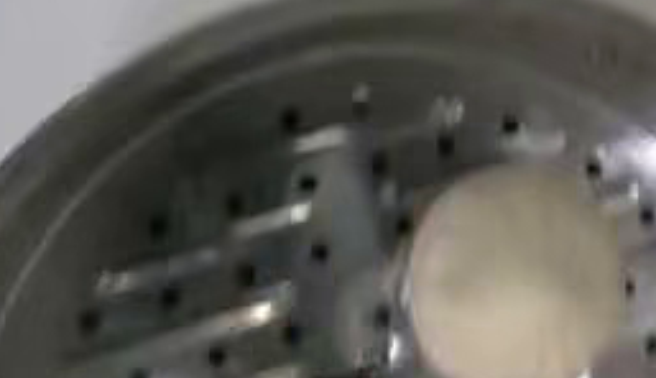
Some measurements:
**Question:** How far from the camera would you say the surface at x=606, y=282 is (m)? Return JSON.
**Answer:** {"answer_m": 0.254}

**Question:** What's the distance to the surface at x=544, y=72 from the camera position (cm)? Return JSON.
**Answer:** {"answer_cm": 28.8}

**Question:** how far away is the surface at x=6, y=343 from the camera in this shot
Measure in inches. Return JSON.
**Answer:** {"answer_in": 10.6}

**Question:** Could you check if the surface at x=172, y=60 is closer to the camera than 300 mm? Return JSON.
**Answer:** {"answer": true}

